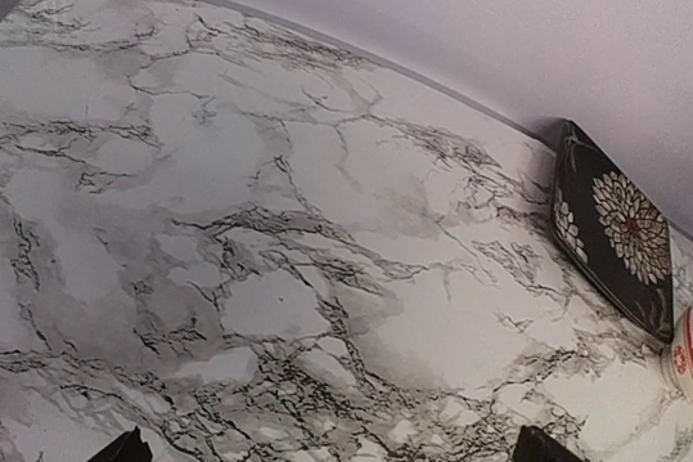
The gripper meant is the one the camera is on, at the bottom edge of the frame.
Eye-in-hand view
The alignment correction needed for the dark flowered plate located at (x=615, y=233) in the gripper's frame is 0.29 m to the right and 0.07 m down.
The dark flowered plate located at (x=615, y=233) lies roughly 0.41 m from the fingertips.
